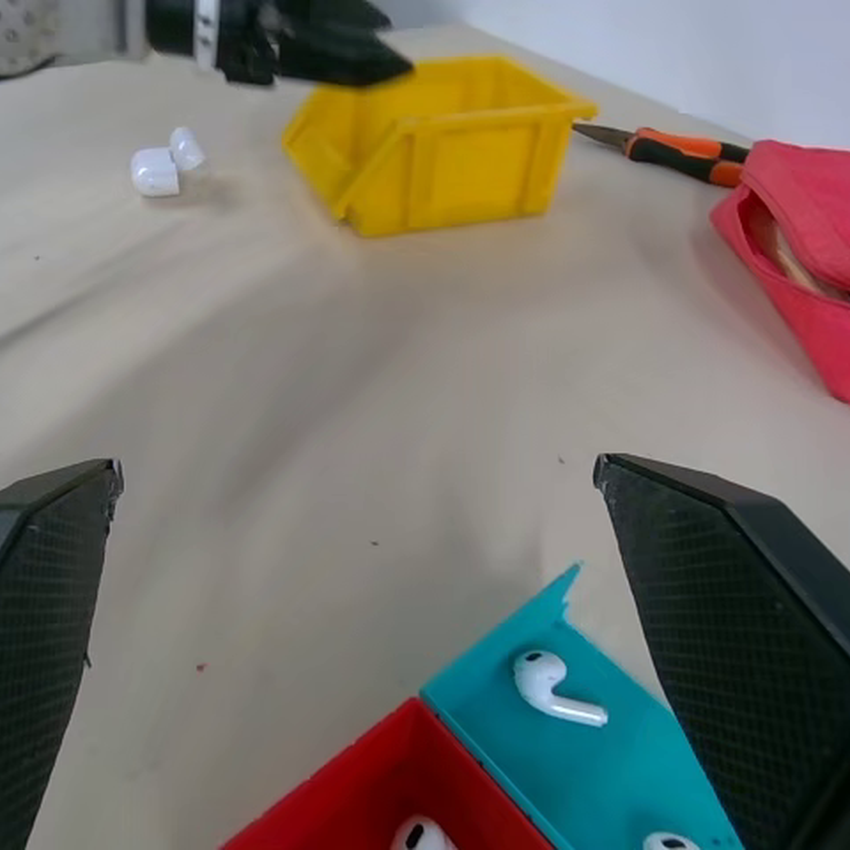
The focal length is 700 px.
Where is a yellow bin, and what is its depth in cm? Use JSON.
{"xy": [434, 163], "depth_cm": 45.1}
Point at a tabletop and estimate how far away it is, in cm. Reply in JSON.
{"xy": [215, 408], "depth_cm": 33.5}
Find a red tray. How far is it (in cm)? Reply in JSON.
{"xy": [356, 797], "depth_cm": 19.6}
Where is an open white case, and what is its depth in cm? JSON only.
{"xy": [165, 163], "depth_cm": 49.3}
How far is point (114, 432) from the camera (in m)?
0.32
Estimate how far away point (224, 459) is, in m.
0.31
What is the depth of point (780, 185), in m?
0.44
